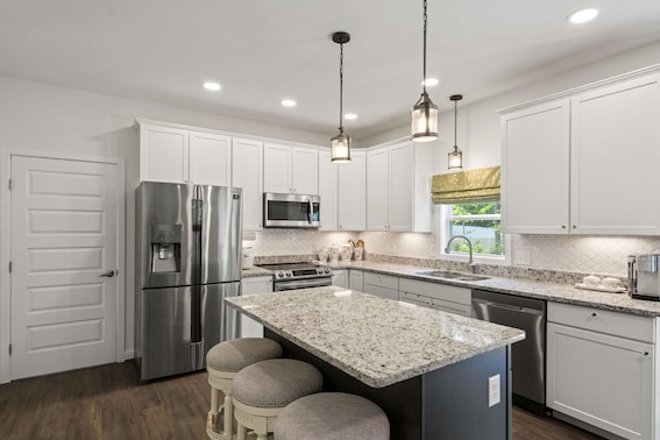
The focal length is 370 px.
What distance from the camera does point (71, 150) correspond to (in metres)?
3.77

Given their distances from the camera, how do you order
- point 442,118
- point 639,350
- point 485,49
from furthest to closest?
point 442,118, point 485,49, point 639,350

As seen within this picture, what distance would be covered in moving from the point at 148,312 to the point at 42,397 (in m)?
1.01

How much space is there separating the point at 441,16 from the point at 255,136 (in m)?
2.65

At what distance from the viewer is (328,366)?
6.68 feet

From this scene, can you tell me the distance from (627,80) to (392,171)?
98.1 inches

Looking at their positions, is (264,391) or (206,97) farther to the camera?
(206,97)

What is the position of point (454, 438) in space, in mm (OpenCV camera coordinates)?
(515, 903, 1506)

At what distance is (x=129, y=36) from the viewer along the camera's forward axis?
2.70 m

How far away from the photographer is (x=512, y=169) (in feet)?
10.6

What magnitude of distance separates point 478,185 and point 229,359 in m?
2.95

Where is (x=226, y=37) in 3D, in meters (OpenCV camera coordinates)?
(-0.73, -1.29, 2.70)

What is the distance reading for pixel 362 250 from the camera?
17.8 feet

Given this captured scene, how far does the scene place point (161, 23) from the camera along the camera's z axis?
99.7 inches

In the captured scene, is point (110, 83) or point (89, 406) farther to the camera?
point (110, 83)

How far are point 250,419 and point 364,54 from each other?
2.59 meters

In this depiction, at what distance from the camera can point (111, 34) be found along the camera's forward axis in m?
2.68

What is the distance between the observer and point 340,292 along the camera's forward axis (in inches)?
106

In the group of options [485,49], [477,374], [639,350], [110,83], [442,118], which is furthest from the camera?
[442,118]

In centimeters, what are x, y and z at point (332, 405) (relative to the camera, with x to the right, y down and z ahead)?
(1, 76, 151)

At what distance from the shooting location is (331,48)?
9.28 ft

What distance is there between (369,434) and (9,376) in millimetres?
3783

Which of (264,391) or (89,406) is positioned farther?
(89,406)
